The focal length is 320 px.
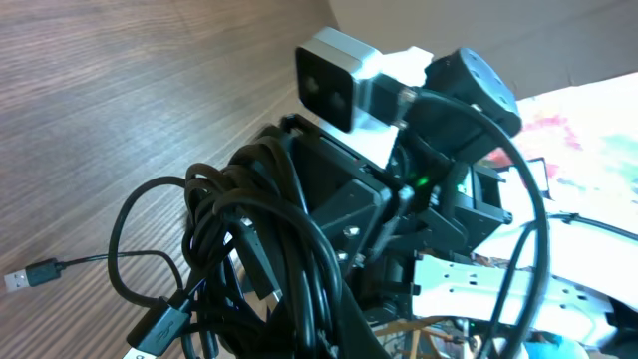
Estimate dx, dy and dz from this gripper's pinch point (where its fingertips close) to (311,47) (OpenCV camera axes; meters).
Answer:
(-0.003, -0.101, 0.067)

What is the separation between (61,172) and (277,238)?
251mm

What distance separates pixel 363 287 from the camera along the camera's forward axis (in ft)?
1.336

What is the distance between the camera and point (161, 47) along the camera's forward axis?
34.5 centimetres

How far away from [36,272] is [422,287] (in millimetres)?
356

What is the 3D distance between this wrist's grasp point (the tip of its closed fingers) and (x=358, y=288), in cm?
34.1

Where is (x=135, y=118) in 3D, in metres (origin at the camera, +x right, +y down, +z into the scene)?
(-0.176, -0.059, 0.306)

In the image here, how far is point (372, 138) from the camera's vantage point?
0.585 ft

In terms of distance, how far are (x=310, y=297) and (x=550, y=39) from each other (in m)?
0.805

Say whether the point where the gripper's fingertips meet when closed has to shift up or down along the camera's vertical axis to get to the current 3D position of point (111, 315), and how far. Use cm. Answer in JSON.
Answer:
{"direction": "down", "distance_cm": 7.6}

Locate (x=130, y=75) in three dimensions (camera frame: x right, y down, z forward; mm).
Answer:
(-183, -101, 309)

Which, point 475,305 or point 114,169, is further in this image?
point 475,305

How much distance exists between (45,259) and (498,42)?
81.4cm

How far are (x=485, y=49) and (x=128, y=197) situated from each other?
73.8cm

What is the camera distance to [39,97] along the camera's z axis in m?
0.244

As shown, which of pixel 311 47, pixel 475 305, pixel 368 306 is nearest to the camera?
pixel 311 47

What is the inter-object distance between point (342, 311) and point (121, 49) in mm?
342

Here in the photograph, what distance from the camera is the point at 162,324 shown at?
0.112m

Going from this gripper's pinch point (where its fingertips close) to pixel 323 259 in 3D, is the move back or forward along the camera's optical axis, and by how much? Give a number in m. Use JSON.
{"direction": "back", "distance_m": 0.018}

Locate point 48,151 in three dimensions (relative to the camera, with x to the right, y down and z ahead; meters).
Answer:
(-0.207, -0.022, 0.244)

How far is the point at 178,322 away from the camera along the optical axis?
0.375ft

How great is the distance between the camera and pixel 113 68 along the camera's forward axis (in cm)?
29.6

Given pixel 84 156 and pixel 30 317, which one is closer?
pixel 30 317

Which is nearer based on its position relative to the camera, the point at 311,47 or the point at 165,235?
the point at 311,47

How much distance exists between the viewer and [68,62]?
0.265m

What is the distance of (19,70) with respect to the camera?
0.237 metres

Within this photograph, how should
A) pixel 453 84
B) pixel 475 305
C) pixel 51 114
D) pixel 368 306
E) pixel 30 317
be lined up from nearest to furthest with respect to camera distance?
pixel 453 84
pixel 30 317
pixel 51 114
pixel 475 305
pixel 368 306
